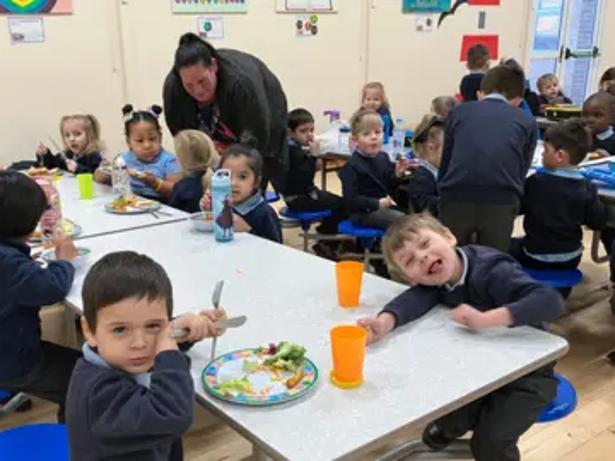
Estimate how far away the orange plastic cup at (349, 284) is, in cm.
179.3
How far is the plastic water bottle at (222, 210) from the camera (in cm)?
241.6
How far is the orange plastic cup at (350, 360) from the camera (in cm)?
137.3
